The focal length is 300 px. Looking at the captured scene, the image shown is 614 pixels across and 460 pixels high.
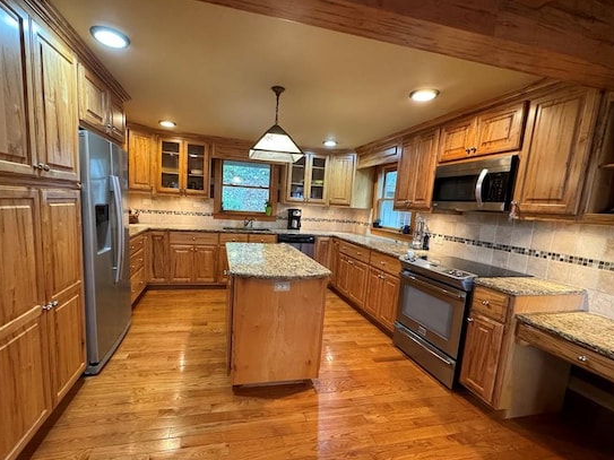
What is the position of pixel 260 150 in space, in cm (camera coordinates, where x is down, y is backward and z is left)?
(-64, -244, 39)

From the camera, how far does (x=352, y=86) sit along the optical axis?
2403mm

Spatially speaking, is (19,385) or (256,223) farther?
(256,223)

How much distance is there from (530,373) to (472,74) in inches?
81.3

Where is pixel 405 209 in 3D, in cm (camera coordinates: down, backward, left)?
(-22, -358, -113)

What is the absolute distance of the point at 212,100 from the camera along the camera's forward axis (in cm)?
279

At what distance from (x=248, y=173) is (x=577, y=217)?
3.95 m

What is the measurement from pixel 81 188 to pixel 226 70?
50.2 inches

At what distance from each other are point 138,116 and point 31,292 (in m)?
2.83

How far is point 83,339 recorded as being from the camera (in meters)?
1.91

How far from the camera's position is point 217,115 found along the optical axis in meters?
3.31

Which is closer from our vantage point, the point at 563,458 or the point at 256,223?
the point at 563,458

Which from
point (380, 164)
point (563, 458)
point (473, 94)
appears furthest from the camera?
point (380, 164)

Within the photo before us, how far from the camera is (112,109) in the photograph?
7.85 ft

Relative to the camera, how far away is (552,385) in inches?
86.1

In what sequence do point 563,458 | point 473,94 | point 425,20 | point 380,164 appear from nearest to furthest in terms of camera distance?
point 425,20, point 563,458, point 473,94, point 380,164

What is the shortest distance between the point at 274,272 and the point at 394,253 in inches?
67.2

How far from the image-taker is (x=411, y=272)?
281 cm

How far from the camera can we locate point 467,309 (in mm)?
2286

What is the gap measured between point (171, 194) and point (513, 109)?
419 centimetres

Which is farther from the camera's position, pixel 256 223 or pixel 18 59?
pixel 256 223

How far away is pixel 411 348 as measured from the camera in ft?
9.11

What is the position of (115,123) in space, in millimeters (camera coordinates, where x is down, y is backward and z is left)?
(-912, -2491, 1656)
